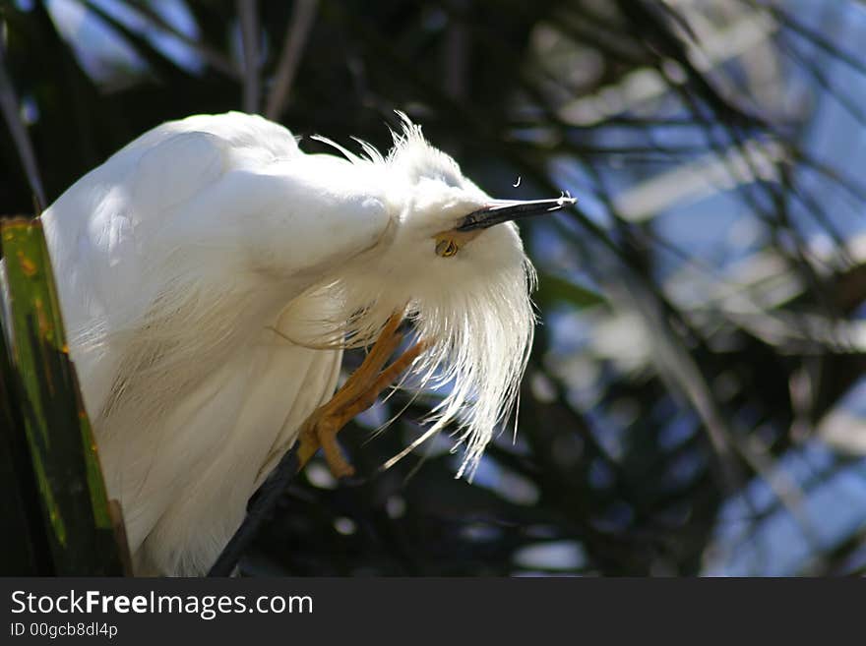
> Tell me the distance from the viewpoint to the white egret at (274, 310).
[A] 1.22 m
[B] 0.57 m
A
